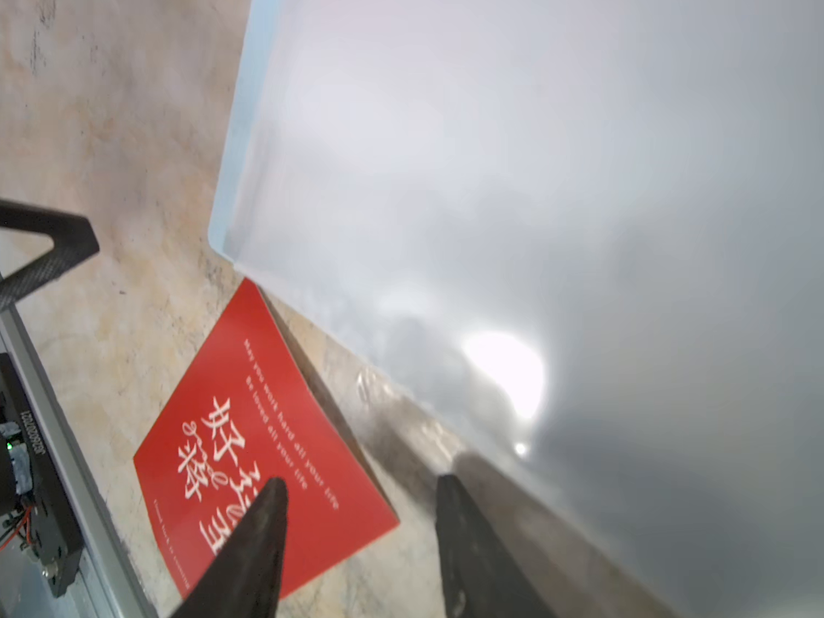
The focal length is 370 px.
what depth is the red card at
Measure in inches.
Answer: 5.5 inches.
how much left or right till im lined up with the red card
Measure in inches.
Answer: Left by 1.8 inches.
